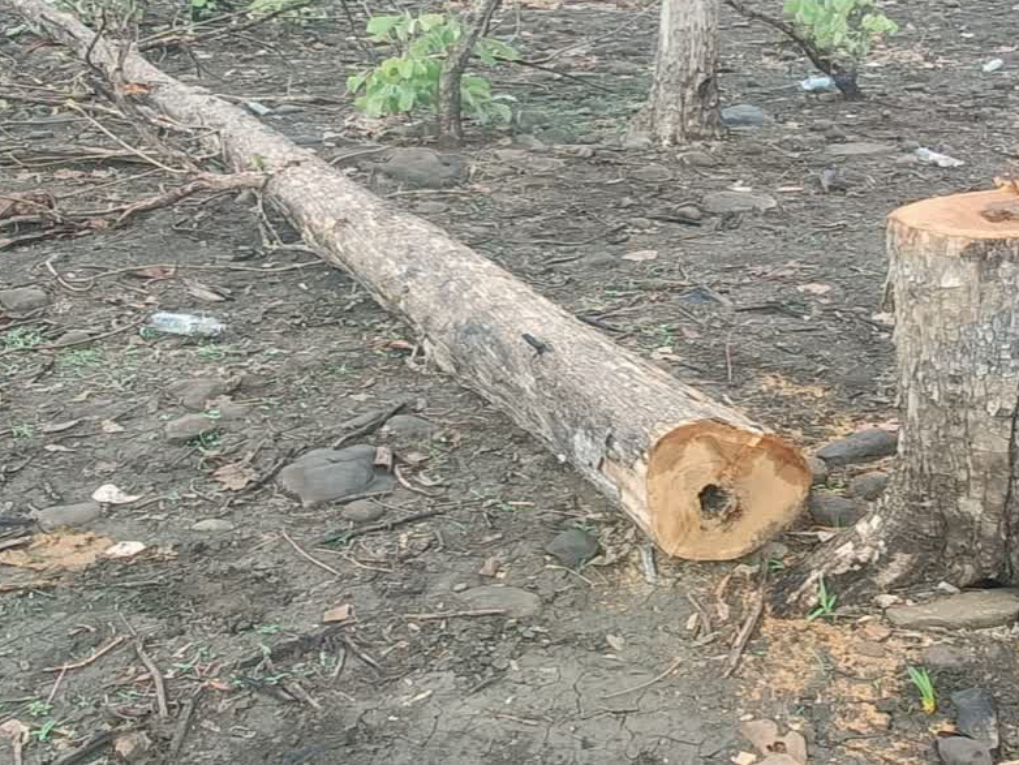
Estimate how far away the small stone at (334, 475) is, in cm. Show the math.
Opposite edges: (280, 488), (386, 470)
Physical span ≈ 29.2 cm
Span in pixels = √((386 − 280)² + (488 − 470)²) = 108 px
Focal length ≈ 1230 px
Distance from the camera = focal length × physical span / span in pixels = 1230 × 29.2 / 108 = 332.6 cm
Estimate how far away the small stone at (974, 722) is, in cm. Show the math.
Opposite edges: (953, 692), (996, 748)
Physical span ≈ 13.6 cm
Span in pixels = √((996 − 953)² + (748 − 692)²) = 71 px
Distance from the camera = focal length × physical span / span in pixels = 1230 × 13.6 / 71 = 235.6 cm
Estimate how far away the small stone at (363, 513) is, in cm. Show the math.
Opposite edges: (340, 514), (386, 508)
Physical span ≈ 11.9 cm
Span in pixels = √((386 − 340)² + (514 − 508)²) = 46 px
Distance from the camera = focal length × physical span / span in pixels = 1230 × 11.9 / 46 = 318.2 cm
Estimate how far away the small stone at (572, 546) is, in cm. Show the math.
Opposite edges: (544, 548), (601, 548)
Physical span ≈ 13.8 cm
Span in pixels = 601 − 544 = 57 px
Distance from the camera = focal length × physical span / span in pixels = 1230 × 13.8 / 57 = 297.8 cm
